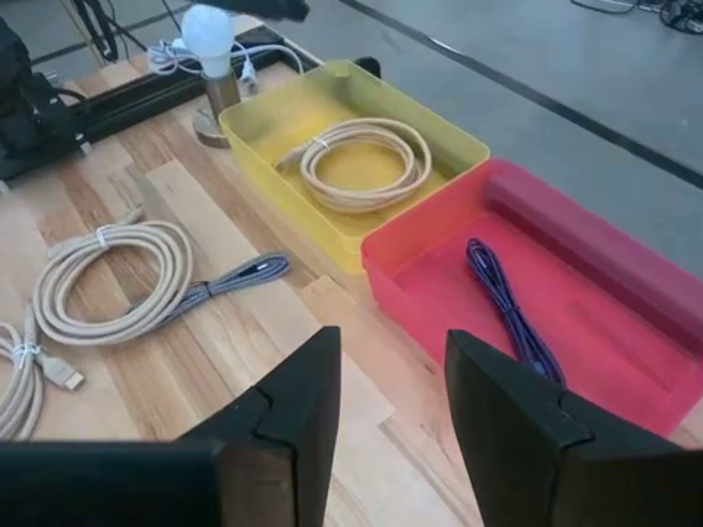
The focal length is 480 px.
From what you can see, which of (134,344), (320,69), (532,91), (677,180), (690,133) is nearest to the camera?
(134,344)

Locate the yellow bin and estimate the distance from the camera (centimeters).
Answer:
[459, 144], 50.2 centimeters

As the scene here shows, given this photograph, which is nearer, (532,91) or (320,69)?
(320,69)

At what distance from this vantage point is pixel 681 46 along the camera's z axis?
2.288 metres

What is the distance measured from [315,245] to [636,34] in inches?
103.33

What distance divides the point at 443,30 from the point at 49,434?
263.8cm

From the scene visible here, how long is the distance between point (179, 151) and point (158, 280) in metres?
0.206

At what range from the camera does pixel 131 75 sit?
2.324 ft

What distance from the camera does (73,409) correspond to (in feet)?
1.303

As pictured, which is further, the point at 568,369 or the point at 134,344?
the point at 134,344

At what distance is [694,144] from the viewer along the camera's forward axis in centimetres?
184.3

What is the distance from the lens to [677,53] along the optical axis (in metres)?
2.245

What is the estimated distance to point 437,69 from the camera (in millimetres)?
2278

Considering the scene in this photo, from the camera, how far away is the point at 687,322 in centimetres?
37.5

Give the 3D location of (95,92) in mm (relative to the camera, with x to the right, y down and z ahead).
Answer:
(-367, -245, 686)

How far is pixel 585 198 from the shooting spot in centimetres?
169.0

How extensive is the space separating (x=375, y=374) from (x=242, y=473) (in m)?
0.373

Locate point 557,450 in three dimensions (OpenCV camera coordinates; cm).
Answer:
(2.6, 2.4, 6.0)
